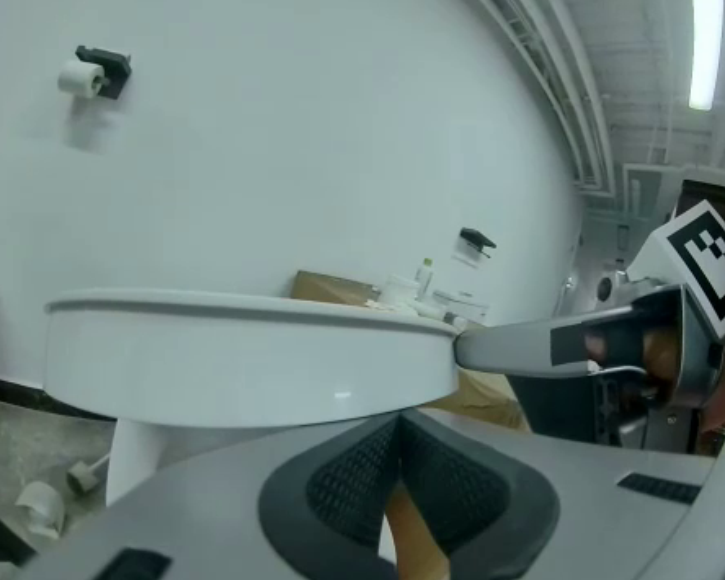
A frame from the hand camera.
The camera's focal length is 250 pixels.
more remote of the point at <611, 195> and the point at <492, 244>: the point at <611, 195>
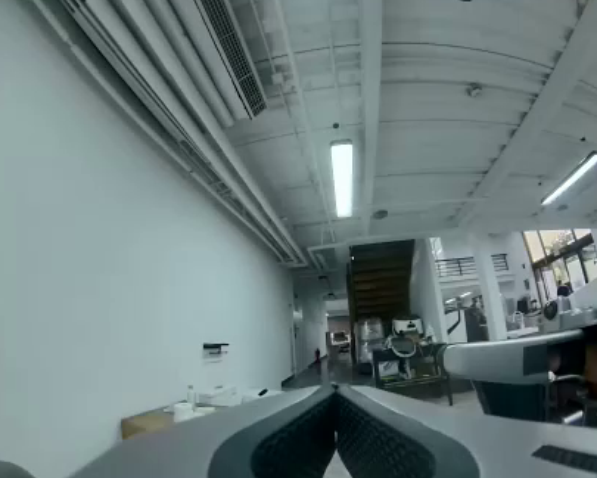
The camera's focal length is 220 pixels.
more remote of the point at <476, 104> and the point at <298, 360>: the point at <298, 360>
